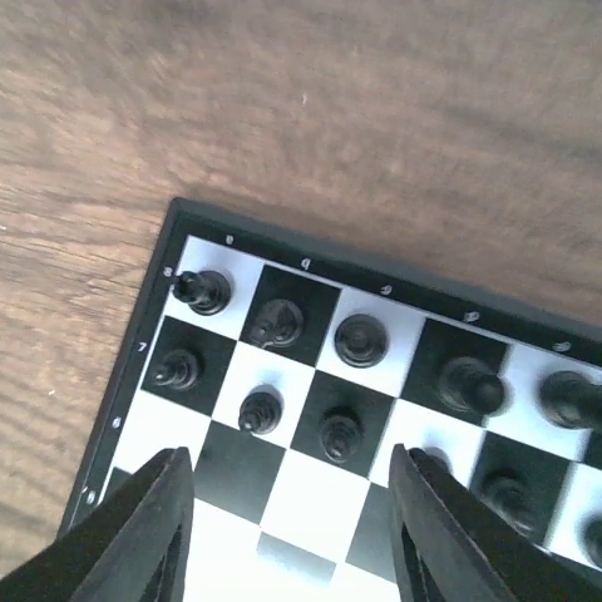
**Distance from the end of the fingers to the board at x=291, y=521, please. [mm] Roughly is fine. Reply in plain English.**
97 mm from the fingertips.

**The black pawn at x=261, y=410 on the left side of the tool? Yes or no?**
Yes.

**would 40 mm of forward travel leave the gripper short of the black pawn at x=261, y=410
Yes or no?**
Yes.

